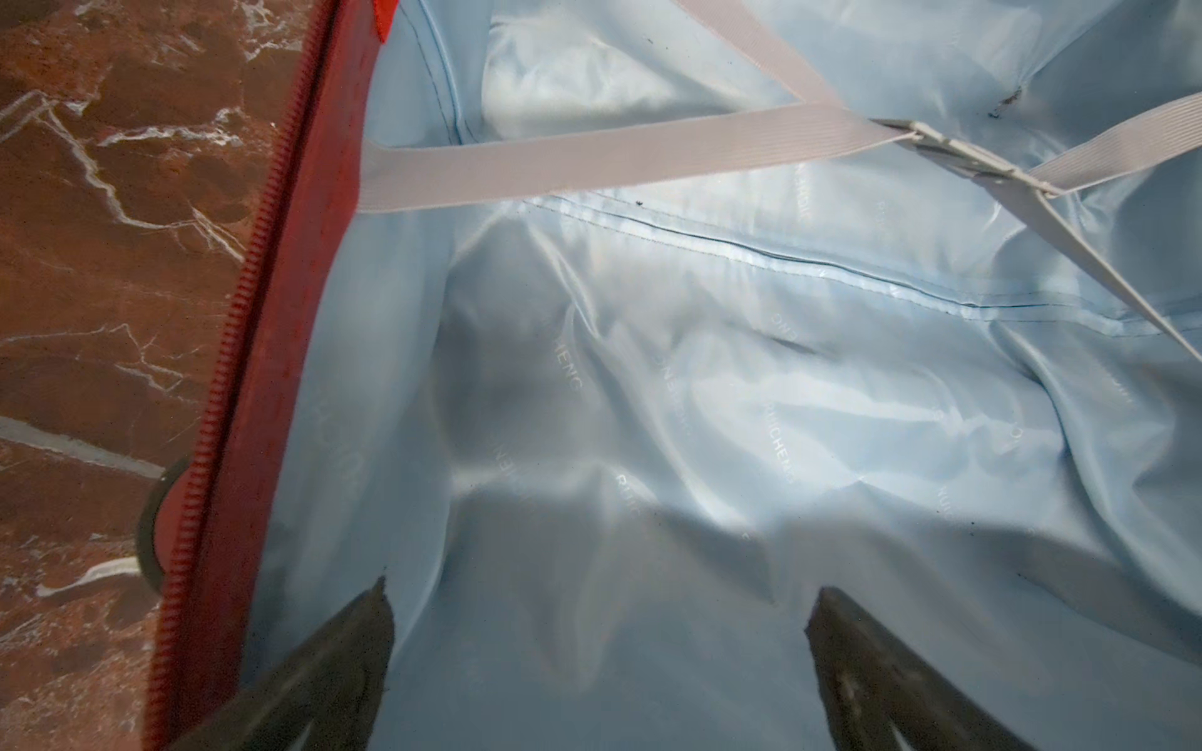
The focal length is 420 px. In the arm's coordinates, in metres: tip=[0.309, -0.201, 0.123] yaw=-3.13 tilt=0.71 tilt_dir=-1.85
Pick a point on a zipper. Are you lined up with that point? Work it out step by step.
Zipper: at (210, 449)
Where the gripper would land if lowered vertically: (544, 536)
Error right in the image ~ -0.077 m
Error up in the image ~ 0.033 m
Image right, in the arm's axes = (cos(yaw), sin(yaw)) = (cos(-3.13), sin(-3.13)) = (-1.000, -0.012)
Image up, in the arm's axes = (-sin(yaw), cos(yaw)) = (0.012, -1.000)
Move = error right * image right + error up * image up = -0.077 * (-1.000, -0.012) + 0.033 * (0.012, -1.000) = (0.077, -0.032) m
Target = tip + move = (0.309, -0.201) + (0.077, -0.032) = (0.386, -0.233) m
Distance to move = sqrt(0.077**2 + (-0.032)**2) = 0.083 m
Lined up (within 0.02 m)? 0.083 >= 0.02, so no
